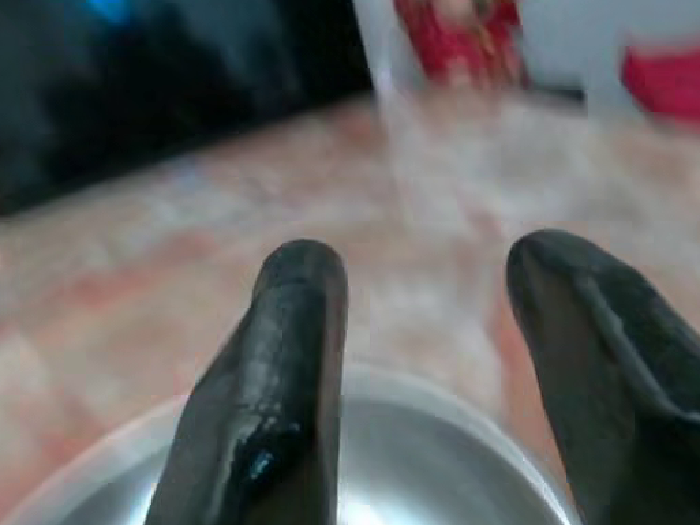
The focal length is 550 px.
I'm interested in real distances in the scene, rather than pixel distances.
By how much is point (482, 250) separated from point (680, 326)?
10.70 inches

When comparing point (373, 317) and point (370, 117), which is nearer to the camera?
point (373, 317)

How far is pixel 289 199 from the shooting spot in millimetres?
523

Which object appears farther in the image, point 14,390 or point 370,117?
point 370,117

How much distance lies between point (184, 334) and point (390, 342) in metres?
0.14

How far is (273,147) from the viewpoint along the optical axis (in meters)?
0.76

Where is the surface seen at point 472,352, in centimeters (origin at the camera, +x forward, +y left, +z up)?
(24.9, -5.6, -4.1)

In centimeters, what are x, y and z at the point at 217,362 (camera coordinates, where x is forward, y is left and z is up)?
(6.7, 1.6, -1.2)

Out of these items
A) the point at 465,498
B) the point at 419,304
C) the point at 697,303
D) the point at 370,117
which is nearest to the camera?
the point at 465,498

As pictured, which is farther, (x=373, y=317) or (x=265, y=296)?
(x=373, y=317)

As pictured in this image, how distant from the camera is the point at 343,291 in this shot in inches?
3.40

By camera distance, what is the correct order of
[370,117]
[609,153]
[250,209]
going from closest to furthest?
[609,153]
[250,209]
[370,117]

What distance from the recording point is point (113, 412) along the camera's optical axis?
0.29 meters

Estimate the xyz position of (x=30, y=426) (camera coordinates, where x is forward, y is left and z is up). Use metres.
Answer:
(0.299, 0.171, -0.088)

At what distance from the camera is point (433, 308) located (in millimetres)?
293

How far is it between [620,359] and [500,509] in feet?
0.36

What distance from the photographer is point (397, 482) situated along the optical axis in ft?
0.57

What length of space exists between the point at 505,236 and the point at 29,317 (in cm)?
36.9

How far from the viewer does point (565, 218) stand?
0.34 meters

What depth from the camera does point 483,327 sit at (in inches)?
10.40

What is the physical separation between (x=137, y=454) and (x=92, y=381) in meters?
0.14

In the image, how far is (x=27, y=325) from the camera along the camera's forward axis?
1.409ft

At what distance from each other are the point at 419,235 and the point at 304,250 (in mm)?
296
